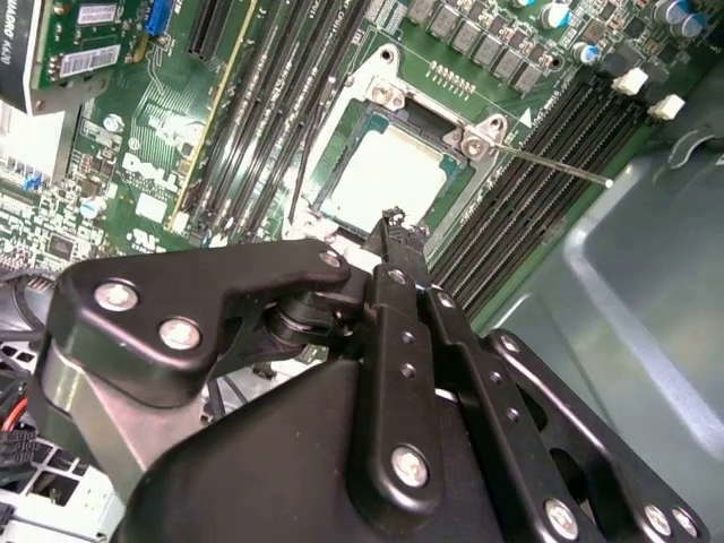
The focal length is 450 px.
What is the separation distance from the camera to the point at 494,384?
0.095 m

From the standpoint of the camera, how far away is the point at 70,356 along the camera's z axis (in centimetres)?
6.7

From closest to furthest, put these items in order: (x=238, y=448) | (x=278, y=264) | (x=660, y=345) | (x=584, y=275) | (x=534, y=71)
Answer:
(x=238, y=448)
(x=278, y=264)
(x=660, y=345)
(x=534, y=71)
(x=584, y=275)

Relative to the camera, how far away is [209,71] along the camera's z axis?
0.187 metres

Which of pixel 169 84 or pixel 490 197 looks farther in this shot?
pixel 490 197

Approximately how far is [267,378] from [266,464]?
0.730 feet

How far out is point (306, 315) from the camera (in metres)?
0.111

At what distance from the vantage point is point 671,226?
175 millimetres

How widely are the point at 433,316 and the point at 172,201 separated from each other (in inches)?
6.07

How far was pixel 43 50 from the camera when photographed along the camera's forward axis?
12.0 centimetres

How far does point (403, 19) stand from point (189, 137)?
105mm

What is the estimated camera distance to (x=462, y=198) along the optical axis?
0.699ft

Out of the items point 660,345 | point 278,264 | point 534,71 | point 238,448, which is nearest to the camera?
point 238,448

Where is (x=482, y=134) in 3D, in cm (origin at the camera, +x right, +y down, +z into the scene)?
(5.3, -5.8, 19.4)

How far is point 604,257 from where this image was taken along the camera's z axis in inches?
7.87

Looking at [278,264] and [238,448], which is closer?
[238,448]

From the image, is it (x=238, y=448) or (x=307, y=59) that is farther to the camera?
(x=307, y=59)

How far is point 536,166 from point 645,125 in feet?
0.148

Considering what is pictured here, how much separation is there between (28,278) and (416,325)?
23.6 cm

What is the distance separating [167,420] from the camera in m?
0.067

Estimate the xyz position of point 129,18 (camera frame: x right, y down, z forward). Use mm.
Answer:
(-80, -87, 154)

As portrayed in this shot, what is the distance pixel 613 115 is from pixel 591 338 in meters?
0.095

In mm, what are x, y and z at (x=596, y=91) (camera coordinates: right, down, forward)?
(98, -73, 184)
